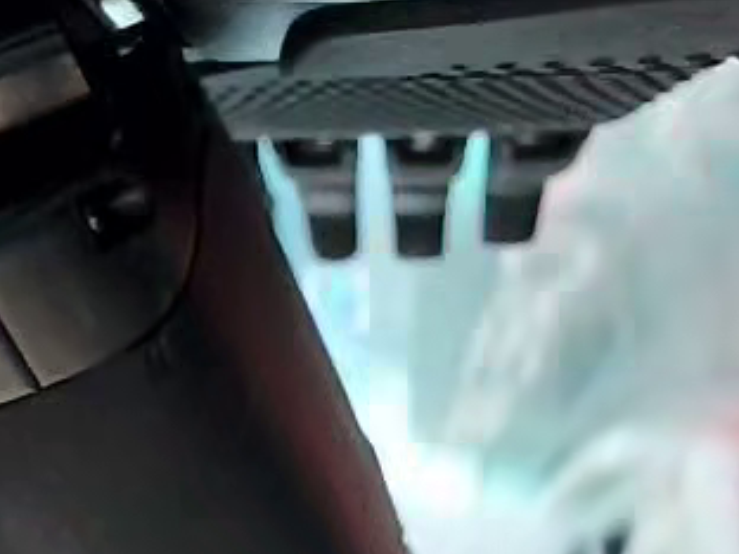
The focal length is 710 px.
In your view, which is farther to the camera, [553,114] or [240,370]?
[553,114]

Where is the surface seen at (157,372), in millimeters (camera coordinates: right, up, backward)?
(-19, -9, -63)

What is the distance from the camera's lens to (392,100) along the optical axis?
8.4cm

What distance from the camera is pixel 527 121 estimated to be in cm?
9.2

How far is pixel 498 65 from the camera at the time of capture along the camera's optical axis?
0.074m

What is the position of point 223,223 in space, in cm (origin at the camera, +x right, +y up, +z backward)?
(-1.4, 0.5, -6.8)

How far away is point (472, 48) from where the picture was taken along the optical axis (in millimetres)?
70

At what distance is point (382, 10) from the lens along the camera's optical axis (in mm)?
65

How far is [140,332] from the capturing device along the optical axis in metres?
0.062

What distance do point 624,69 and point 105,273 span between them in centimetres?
5.4

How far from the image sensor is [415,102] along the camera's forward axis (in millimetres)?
85

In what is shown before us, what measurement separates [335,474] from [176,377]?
0.97 inches

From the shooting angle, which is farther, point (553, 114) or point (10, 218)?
point (553, 114)

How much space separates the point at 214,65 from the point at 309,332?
0.029 m

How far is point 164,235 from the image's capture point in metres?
0.063

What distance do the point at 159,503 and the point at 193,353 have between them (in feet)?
0.052

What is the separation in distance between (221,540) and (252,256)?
1.16 inches

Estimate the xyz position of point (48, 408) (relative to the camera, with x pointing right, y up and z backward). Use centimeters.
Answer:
(-2.8, -1.2, -6.1)

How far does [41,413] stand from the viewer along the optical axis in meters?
0.061

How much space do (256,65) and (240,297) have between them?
0.023 m
